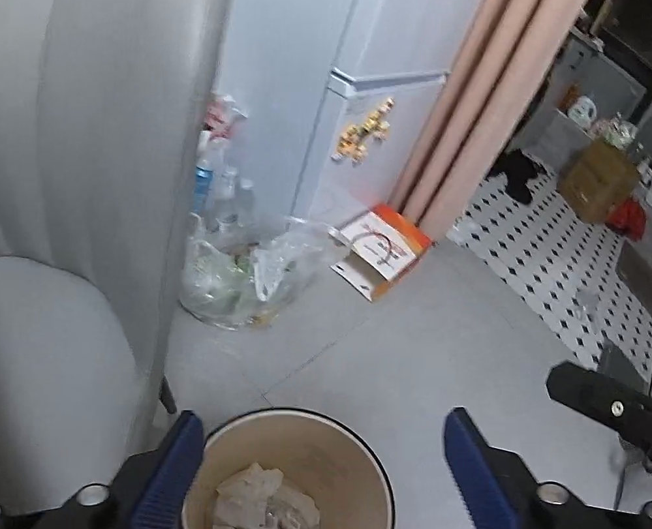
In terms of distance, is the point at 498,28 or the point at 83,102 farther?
the point at 498,28

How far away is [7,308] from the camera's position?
15.56 inches

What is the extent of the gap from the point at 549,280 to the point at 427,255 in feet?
2.006

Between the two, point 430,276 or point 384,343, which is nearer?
point 384,343

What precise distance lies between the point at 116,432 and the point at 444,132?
1.082m

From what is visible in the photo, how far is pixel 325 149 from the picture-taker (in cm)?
83.8

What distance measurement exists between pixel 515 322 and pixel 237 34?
1.227m

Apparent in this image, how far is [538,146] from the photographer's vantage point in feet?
7.772

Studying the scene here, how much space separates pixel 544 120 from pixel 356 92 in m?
2.053

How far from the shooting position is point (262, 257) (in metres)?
0.849

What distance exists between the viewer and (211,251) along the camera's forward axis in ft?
2.777

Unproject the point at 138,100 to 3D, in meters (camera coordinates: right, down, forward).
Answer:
(-0.145, -0.133, 0.274)

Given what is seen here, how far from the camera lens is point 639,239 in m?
2.107

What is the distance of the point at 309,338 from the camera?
3.333 ft

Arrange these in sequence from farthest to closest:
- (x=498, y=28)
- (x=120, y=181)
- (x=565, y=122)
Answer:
1. (x=565, y=122)
2. (x=498, y=28)
3. (x=120, y=181)

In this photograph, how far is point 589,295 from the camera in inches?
60.65

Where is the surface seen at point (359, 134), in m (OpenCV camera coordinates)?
(0.074, -0.295, 0.871)

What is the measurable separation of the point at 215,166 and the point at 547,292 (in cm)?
131.8

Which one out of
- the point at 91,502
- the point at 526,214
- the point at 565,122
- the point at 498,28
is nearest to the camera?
the point at 91,502

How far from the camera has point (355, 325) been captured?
1085mm

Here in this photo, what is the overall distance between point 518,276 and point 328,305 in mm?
827

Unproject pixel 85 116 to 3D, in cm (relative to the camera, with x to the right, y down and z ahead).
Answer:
(-23.2, -15.2, 32.4)
